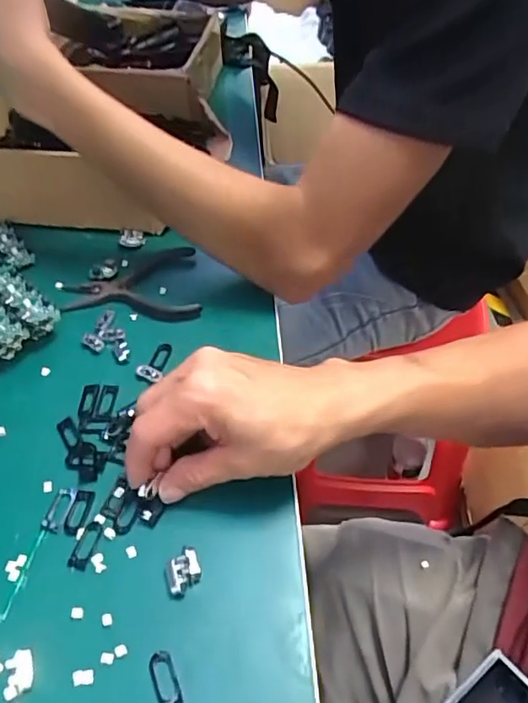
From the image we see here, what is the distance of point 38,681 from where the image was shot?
0.277 meters

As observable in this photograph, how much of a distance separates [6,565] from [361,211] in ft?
1.081

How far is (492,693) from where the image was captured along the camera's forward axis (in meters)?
0.212

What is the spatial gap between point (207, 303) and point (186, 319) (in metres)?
0.029

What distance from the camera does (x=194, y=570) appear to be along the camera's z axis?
1.015 ft

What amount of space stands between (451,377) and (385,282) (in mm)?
338

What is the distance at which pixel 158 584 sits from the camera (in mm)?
308

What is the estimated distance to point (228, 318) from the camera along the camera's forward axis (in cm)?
45.2

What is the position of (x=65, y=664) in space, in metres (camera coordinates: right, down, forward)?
(-0.104, 0.164, 0.283)

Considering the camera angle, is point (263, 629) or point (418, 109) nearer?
point (263, 629)

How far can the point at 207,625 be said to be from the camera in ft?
0.972

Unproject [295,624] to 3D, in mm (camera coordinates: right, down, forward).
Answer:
(18, 151, 300)

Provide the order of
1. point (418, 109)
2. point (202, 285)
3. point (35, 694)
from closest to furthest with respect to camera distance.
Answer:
1. point (35, 694)
2. point (418, 109)
3. point (202, 285)

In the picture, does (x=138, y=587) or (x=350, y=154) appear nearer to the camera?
(x=138, y=587)

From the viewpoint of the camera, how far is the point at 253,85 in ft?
2.421

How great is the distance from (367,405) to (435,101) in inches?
8.32

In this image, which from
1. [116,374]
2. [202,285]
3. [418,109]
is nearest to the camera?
[418,109]

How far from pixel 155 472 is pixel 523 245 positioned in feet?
1.726

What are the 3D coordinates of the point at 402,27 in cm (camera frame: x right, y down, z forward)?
(9.2, -21.6, 36.0)

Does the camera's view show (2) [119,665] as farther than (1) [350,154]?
No

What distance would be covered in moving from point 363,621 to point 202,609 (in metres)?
0.204

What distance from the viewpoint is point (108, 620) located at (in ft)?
0.970

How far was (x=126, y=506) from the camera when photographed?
13.37 inches
